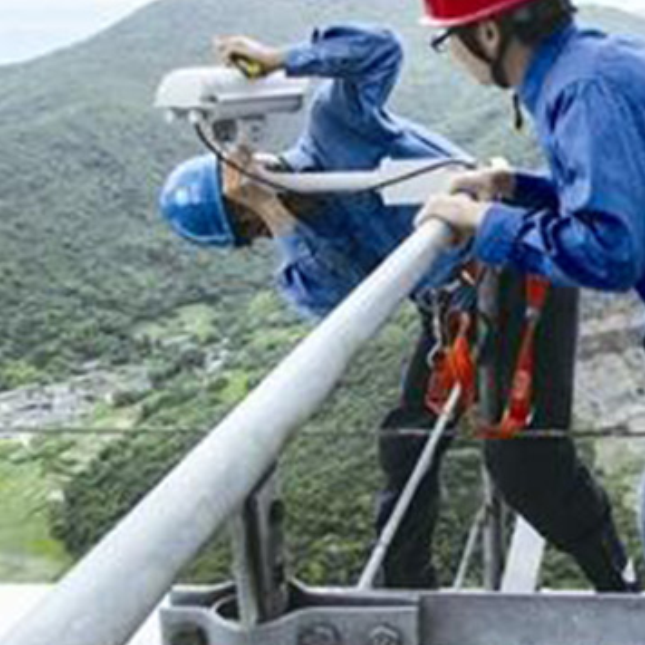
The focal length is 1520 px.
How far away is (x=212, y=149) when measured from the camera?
1888 millimetres

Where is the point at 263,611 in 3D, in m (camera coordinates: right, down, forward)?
(-0.03, 0.15, 0.79)

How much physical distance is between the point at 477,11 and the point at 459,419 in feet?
2.15

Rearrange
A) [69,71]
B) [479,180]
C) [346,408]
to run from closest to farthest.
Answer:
[479,180]
[346,408]
[69,71]

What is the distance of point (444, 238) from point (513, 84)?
9.6 inches

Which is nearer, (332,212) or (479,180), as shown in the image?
(479,180)

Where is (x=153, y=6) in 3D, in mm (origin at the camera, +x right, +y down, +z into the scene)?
(-1841, -3436, 16350)

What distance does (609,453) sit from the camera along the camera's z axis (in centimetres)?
505

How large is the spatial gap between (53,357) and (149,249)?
1.76 meters

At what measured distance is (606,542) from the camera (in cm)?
202

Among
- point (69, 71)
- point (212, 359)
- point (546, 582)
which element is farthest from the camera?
point (69, 71)

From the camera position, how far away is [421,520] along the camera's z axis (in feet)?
7.29

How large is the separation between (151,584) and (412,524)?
1699mm

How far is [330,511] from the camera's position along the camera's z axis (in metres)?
6.31

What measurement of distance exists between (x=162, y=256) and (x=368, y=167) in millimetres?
15298

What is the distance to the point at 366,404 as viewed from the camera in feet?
11.0

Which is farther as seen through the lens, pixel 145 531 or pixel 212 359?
pixel 212 359

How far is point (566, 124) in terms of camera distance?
124 centimetres

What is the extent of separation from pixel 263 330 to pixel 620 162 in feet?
41.2

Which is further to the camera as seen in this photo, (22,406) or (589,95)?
(22,406)

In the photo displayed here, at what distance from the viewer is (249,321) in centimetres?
1455

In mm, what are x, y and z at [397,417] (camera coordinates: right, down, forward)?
(110, 139, 2224)

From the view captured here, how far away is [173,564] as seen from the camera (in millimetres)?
559
